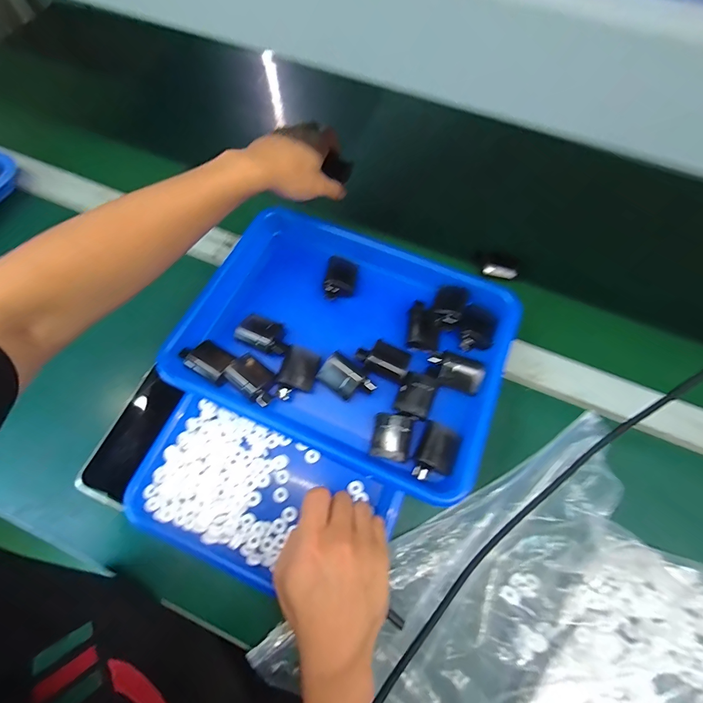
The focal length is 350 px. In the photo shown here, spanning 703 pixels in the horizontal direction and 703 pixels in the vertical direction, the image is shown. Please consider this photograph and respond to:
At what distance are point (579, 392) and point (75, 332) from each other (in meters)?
0.508

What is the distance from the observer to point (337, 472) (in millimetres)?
368

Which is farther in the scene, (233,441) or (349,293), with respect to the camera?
(349,293)

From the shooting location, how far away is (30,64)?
0.647m

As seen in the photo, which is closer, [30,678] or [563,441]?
[30,678]

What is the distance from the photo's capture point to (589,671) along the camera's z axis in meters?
0.305

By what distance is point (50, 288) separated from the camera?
252 millimetres

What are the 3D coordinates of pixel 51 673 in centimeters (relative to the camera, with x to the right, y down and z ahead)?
(-19.6, 21.1, 23.1)

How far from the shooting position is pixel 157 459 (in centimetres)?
35.4

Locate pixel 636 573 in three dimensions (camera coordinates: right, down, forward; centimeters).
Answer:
(27.1, 21.1, 33.5)

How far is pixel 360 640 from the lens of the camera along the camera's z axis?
0.266m

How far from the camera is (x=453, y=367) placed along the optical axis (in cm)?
36.5

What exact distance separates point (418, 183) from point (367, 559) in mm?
479

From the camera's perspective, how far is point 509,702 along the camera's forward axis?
0.956 ft

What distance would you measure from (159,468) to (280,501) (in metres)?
0.125

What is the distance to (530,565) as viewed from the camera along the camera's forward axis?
0.328 m

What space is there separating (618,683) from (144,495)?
1.495 ft

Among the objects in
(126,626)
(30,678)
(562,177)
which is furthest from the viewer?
(562,177)

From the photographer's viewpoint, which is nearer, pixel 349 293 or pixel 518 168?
pixel 349 293

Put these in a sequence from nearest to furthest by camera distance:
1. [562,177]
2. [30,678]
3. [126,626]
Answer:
[30,678] < [126,626] < [562,177]

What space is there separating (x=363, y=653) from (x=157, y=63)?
3.202ft

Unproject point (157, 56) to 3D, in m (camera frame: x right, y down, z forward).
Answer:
(-0.377, -0.573, 0.684)

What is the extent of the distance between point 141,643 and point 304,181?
19.16 inches
